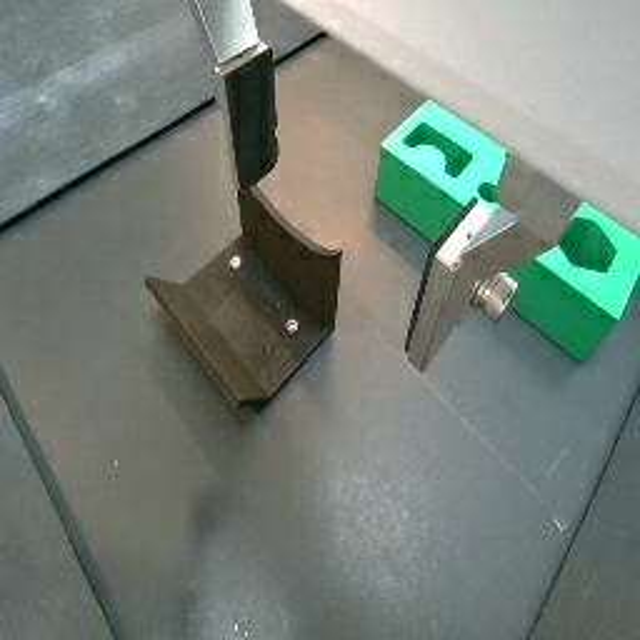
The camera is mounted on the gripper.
1. Please report the distance between the lens and the fixture at (251, 301).
Options: 23.7 centimetres | 34.6 centimetres | 74.0 centimetres | 50.6 centimetres
34.6 centimetres
2. How much more remote from the camera is the point at (168, 63) than the point at (593, 306)?
Options: 3.7 centimetres | 33.6 centimetres | 16.0 centimetres | 7.7 centimetres
16.0 centimetres
3. What is the distance between the camera and the point at (26, 583)?
Options: 22.2 centimetres | 97.2 centimetres | 10.6 centimetres | 46.5 centimetres
22.2 centimetres
